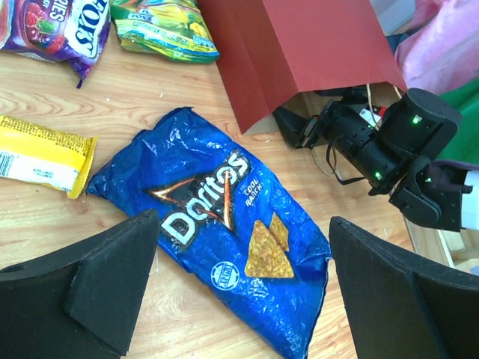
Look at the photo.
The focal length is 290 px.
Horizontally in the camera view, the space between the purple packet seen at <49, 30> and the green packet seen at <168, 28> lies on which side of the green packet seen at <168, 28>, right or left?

Left.

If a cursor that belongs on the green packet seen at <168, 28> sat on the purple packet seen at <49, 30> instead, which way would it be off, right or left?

Left.

